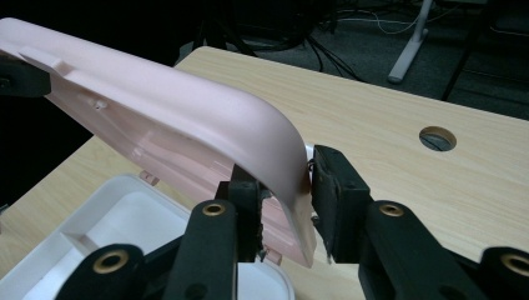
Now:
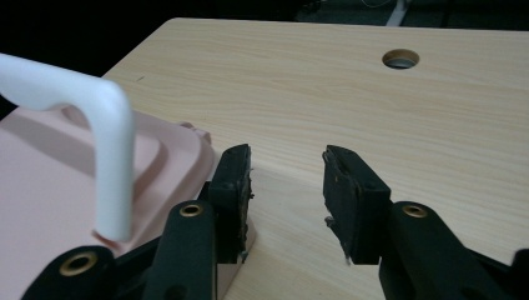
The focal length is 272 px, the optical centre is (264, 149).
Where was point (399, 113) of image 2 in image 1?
[437, 202]
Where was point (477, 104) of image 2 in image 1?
[514, 205]
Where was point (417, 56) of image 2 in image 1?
[454, 138]
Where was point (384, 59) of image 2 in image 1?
[420, 134]
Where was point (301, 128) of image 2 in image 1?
hidden
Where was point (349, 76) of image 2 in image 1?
[386, 151]
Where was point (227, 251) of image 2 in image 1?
on the gripper
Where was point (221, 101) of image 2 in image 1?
hidden
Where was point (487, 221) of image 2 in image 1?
out of view
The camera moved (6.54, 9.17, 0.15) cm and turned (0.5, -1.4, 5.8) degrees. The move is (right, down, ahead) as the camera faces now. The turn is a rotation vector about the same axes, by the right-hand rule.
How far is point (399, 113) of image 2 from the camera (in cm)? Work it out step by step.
Same point in image 1: (437, 202)
Lens distortion: small
Corrected for the turn = (437, 202) rotated by (-0.5, 1.4, -5.8) degrees = (451, 187)
Shift in y = 187 - 113 = 74 px
Pixels from centre = 187 - 149 = 38 px
Depth = (focal length · move down - pixels from centre · move ahead) / shift = (272 · 9.17 - 38 · 0.15) / 74 = (2494.24 - 5.7) / 74 = 2488.54 / 74 = 33.6 cm
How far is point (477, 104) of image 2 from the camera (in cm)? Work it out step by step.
Same point in image 1: (514, 205)
Lens distortion: small
Corrected for the turn = (514, 205) rotated by (-0.5, 1.4, -5.8) degrees = (532, 182)
Shift in y = 182 - 104 = 78 px
Pixels from centre = 182 - 149 = 33 px
Depth = (focal length · move down - pixels from centre · move ahead) / shift = (272 · 9.17 - 33 · 0.15) / 78 = (2494.24 - 4.95) / 78 = 2489.29 / 78 = 31.9 cm
